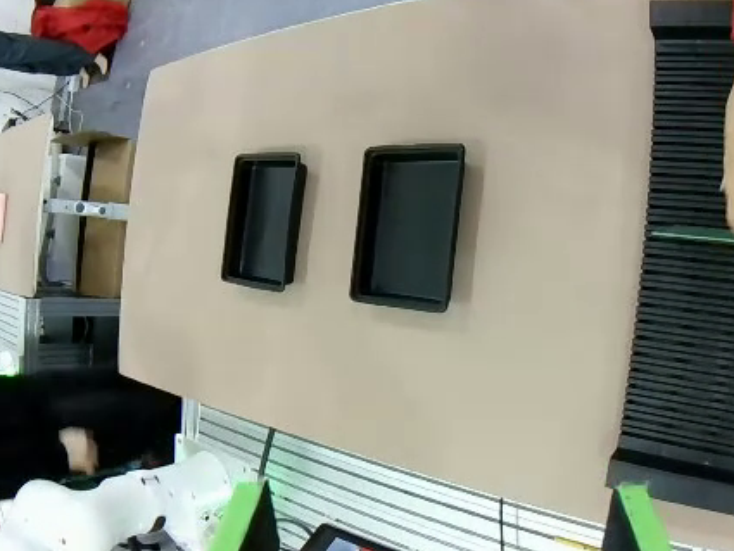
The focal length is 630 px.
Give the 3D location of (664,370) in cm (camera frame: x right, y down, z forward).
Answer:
(27.7, 8.7, 53.2)

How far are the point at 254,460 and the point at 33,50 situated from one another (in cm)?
275.4

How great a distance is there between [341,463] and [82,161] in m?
1.968

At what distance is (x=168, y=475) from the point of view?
3.482 ft

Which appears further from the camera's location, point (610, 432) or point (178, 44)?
point (178, 44)

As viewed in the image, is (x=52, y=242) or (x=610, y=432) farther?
(x=52, y=242)

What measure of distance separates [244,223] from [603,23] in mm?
570

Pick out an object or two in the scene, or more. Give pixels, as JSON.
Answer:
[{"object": "BCB", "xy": [721, 237]}]

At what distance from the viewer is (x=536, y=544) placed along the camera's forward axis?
75.9 centimetres

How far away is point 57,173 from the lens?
7.862ft

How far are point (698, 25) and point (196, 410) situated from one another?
3.440 feet

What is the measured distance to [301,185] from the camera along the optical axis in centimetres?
83.6

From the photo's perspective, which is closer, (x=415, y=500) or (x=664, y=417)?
(x=664, y=417)

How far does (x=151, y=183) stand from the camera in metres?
1.094

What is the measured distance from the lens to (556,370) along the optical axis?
61.8 centimetres

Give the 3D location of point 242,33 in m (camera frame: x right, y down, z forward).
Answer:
(-0.499, -0.944, 2.290)

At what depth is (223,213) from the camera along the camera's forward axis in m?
0.958

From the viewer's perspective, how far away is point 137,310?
3.618ft
